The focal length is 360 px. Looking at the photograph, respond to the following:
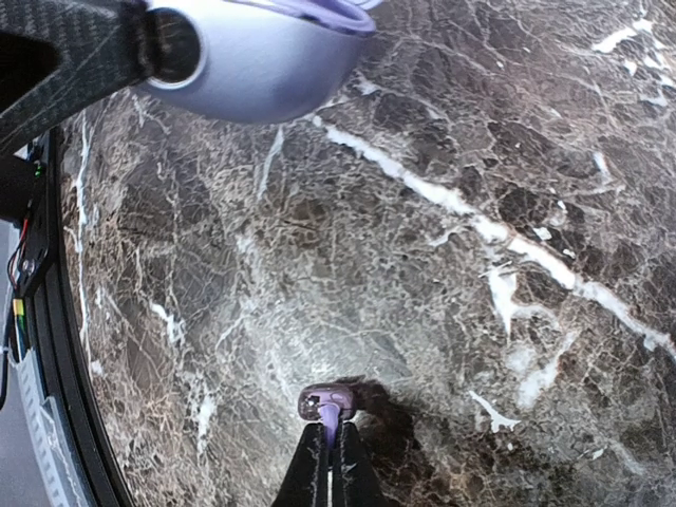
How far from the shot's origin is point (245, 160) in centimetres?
15.7

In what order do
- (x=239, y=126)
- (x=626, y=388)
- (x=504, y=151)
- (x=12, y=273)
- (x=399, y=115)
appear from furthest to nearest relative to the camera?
(x=12, y=273)
(x=239, y=126)
(x=399, y=115)
(x=504, y=151)
(x=626, y=388)

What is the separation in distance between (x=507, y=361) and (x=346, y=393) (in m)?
0.049

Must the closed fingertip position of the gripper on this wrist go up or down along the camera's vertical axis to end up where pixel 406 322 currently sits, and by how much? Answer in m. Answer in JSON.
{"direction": "up", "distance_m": 0.030}

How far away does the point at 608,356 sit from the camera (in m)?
0.081

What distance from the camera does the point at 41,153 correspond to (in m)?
0.284

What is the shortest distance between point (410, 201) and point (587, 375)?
3.16 inches

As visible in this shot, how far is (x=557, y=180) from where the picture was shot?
9.9 cm

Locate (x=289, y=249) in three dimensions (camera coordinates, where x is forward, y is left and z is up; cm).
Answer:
(13.5, 1.4, 0.2)

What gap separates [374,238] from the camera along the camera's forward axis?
0.122m

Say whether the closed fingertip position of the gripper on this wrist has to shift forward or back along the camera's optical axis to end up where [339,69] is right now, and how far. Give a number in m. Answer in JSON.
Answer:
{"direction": "back", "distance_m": 0.037}

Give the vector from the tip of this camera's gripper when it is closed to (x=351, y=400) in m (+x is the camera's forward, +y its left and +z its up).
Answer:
(0.009, -0.007, 0.008)

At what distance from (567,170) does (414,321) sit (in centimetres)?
7.1

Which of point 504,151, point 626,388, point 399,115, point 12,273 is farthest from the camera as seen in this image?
point 12,273

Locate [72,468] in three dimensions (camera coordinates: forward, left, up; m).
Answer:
(0.169, 0.170, -0.142)

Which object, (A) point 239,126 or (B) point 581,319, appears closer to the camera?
(B) point 581,319

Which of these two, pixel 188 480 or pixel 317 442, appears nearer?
pixel 317 442

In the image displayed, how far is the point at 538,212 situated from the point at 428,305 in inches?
1.81

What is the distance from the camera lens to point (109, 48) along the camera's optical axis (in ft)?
0.149

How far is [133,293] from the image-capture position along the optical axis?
172 mm

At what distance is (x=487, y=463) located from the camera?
0.089 metres

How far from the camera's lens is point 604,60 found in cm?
9.6

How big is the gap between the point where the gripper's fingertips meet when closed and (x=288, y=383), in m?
0.033

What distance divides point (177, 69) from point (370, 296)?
0.290 feet

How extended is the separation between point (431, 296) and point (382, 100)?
78mm

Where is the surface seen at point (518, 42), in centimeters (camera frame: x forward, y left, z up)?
(11.3, -7.5, 8.4)
